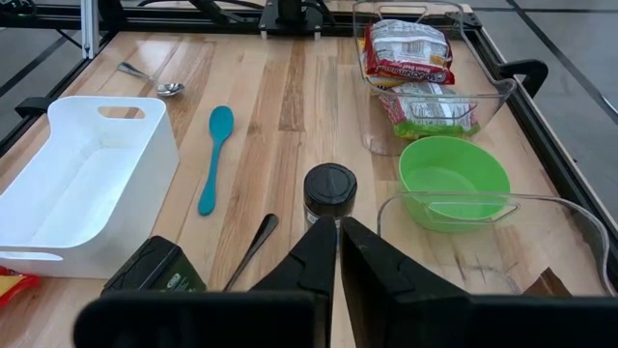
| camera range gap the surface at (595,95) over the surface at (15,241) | 170.0 cm. |
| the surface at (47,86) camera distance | 52.4 cm. |
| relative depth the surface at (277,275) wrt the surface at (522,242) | -27.7 cm. |
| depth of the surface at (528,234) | 34.7 cm. |
